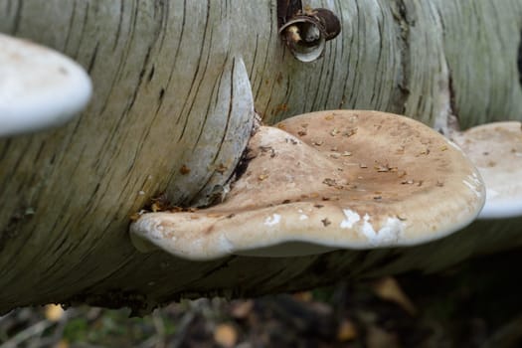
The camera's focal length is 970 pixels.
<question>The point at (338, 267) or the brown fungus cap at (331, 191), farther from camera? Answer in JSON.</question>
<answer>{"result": "point at (338, 267)"}</answer>
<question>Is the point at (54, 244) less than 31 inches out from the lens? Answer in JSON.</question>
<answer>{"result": true}</answer>
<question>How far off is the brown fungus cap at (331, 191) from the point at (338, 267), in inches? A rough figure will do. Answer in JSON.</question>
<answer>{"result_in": 7}</answer>
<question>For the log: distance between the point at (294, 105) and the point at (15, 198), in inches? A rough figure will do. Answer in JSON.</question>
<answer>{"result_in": 7}</answer>
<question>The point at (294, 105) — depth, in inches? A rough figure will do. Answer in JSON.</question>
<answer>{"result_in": 20}</answer>
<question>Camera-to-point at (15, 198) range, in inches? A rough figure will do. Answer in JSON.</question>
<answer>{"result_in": 15}</answer>
